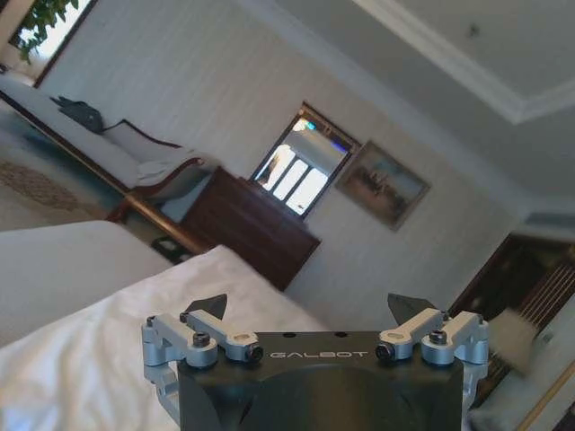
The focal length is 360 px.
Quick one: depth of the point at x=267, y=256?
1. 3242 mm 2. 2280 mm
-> 1.
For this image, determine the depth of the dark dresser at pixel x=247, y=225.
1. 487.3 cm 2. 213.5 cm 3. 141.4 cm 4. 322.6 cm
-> 4.
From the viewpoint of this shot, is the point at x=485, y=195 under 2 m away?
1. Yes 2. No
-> 2.
